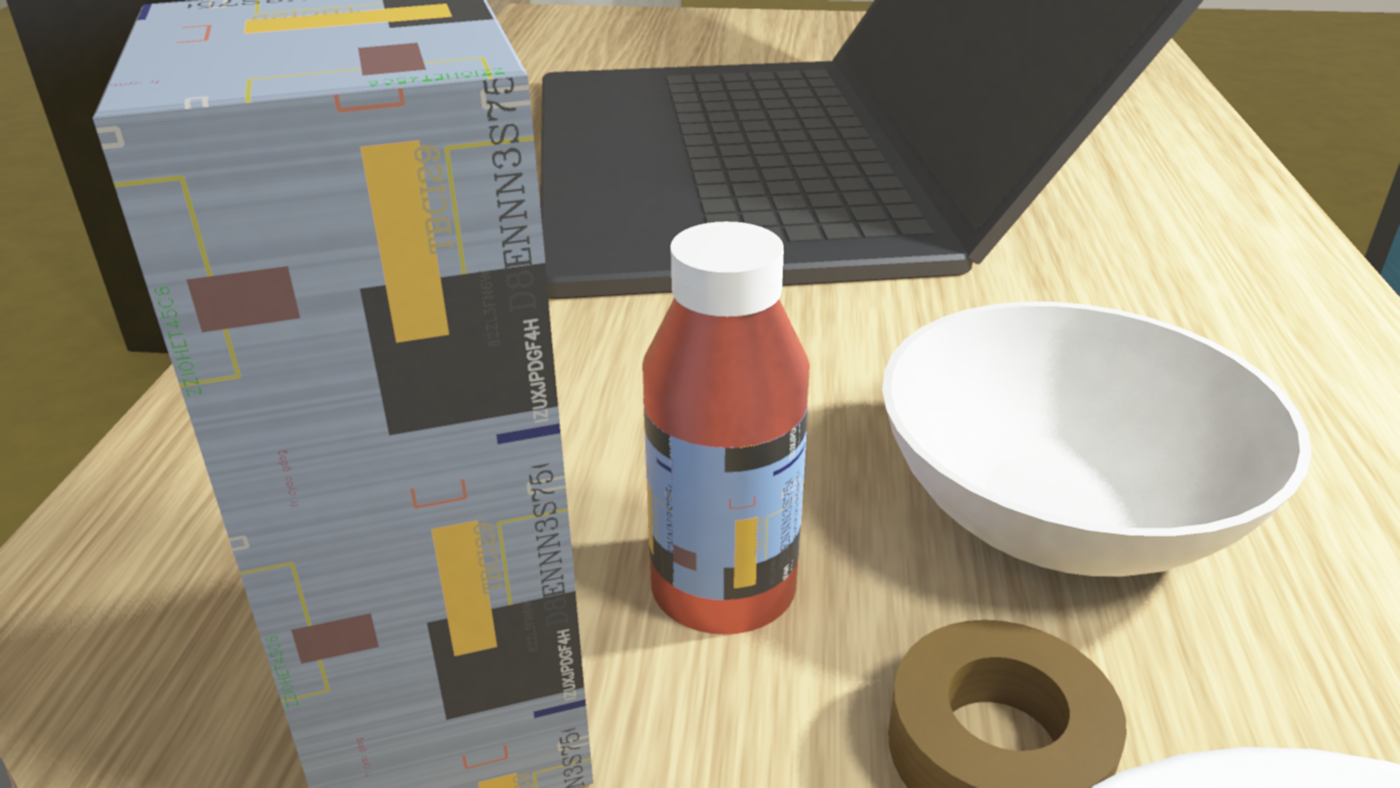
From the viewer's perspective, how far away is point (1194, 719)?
12.38 inches

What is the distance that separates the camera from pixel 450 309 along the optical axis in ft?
0.683

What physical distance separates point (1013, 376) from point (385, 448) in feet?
0.903

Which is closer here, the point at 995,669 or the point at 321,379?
the point at 321,379

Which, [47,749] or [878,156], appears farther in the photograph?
[878,156]

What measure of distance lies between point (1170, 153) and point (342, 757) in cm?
59.9

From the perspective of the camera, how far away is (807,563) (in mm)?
369

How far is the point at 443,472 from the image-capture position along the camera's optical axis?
0.228 meters

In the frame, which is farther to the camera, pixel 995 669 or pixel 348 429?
pixel 995 669

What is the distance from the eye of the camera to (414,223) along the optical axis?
0.647 ft

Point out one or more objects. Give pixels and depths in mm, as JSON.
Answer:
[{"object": "box", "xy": [367, 369], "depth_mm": 210}, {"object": "bowl", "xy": [1092, 435], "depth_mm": 416}]

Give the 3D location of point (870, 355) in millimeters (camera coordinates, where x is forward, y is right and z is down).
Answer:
(478, 74, -17)

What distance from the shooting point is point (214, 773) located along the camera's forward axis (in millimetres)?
301

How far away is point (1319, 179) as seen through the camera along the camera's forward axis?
2911mm

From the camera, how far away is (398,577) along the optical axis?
0.785 ft

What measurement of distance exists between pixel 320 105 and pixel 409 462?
0.075 metres

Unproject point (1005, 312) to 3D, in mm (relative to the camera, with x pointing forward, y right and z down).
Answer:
(420, 117, -31)

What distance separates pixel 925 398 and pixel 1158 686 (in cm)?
12.8
